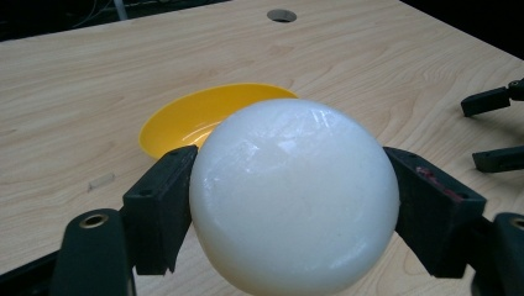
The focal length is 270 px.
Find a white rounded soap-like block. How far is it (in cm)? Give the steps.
Position in the image: (293, 189)
Edges: (190, 197), (398, 197)
Apparent span = 398 - 190 = 208 px
Actual span ≈ 6.2 cm
Depth = focal length × actual span / apparent span = 270 × 6.2 / 208 = 8.0 cm
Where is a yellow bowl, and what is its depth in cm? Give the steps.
Position in the image: (181, 126)
Edges: (141, 146), (265, 83)
Apparent span = √((265 - 141)² + (146 - 83)²) = 139 px
Actual span ≈ 11.3 cm
Depth = focal length × actual span / apparent span = 270 × 11.3 / 139 = 21.9 cm
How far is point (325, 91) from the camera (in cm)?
32.2
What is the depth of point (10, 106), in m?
0.272
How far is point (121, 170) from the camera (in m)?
0.232
